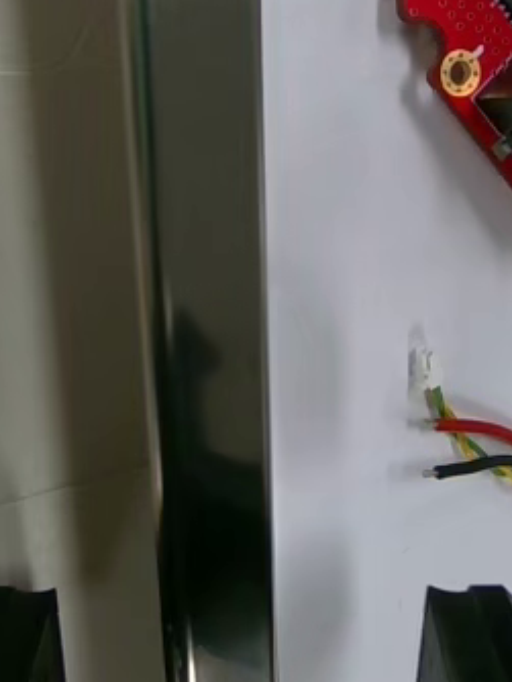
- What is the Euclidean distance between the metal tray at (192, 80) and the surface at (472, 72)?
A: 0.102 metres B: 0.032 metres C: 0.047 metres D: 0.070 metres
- C
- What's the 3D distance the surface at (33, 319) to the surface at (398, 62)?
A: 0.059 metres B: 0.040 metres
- A
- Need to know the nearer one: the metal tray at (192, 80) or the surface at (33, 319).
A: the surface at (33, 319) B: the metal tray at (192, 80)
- B
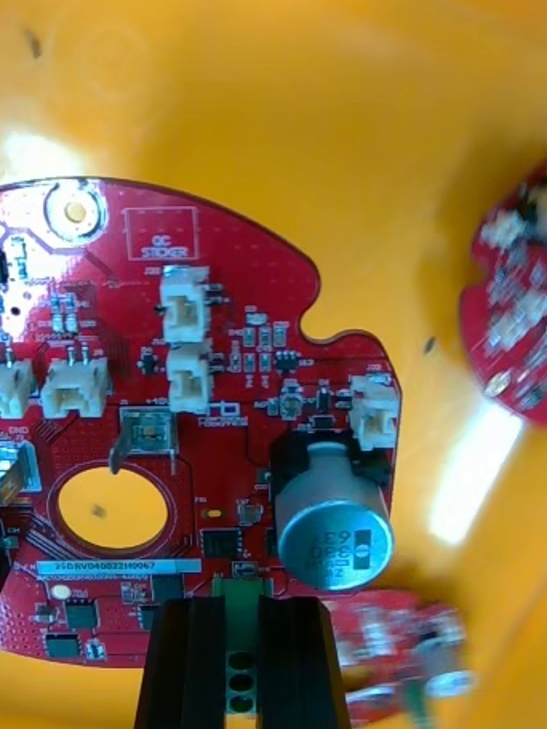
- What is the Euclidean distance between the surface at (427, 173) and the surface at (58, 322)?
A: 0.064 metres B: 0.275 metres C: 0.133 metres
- C
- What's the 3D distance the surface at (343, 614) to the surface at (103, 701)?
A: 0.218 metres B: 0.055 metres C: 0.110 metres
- C
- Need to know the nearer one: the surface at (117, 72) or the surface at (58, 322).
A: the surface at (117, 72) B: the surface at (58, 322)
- B
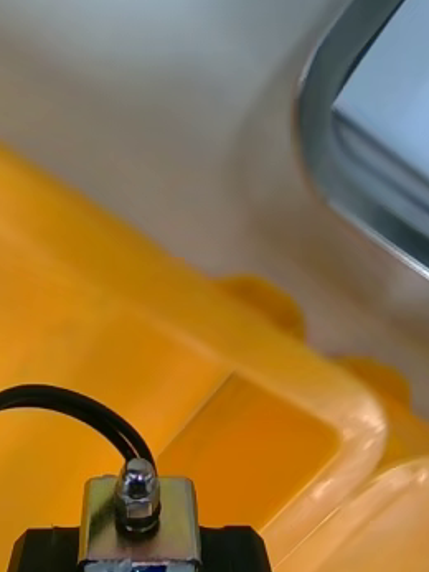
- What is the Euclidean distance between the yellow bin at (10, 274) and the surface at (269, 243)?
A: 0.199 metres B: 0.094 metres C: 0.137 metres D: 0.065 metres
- B
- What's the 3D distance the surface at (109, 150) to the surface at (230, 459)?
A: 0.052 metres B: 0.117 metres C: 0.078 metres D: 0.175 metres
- B
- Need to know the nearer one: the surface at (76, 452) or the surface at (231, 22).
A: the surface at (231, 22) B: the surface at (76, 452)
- A
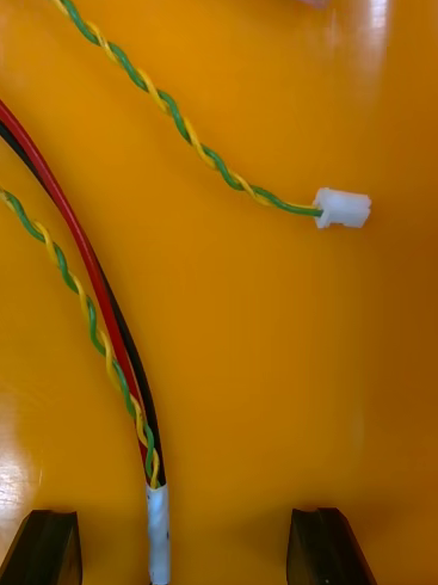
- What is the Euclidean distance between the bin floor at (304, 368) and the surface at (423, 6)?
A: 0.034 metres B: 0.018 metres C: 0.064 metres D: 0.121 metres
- C
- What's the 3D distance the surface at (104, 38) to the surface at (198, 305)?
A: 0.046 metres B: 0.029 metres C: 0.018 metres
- A
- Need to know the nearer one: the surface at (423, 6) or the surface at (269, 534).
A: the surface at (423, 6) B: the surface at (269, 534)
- A
